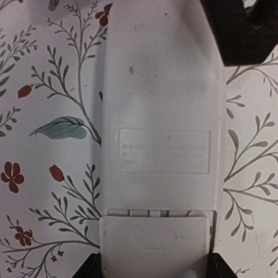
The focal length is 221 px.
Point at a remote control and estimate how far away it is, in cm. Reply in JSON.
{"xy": [162, 130], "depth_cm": 8.7}
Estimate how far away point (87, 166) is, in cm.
10.8
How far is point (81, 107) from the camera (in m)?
0.106
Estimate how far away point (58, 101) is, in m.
0.106
